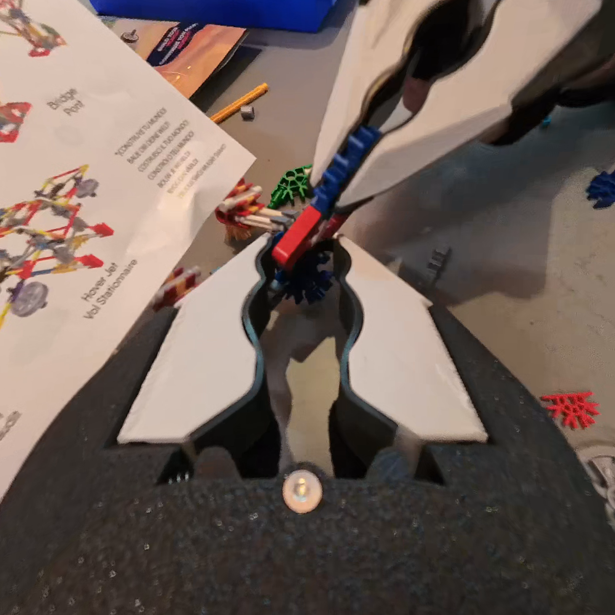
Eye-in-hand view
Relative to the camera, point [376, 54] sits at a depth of 4 in.
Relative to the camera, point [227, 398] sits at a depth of 3 in.
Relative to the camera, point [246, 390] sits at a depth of 3 in.
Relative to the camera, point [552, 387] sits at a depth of 7 in.
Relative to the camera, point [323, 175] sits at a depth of 4 in.
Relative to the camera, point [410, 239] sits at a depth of 8 in.
